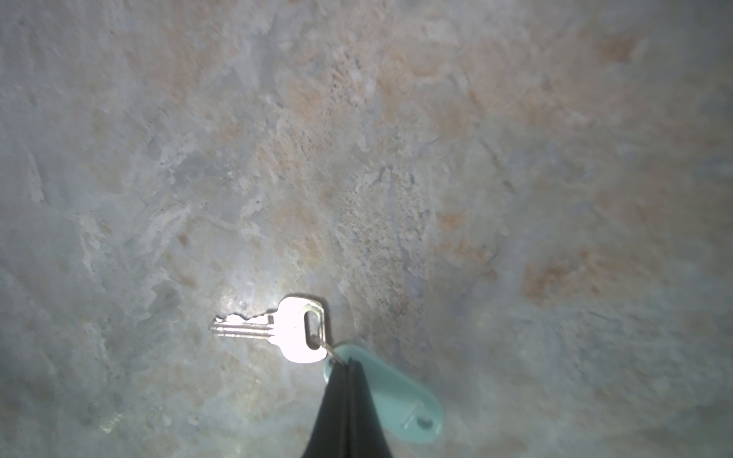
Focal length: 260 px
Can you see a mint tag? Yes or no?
yes
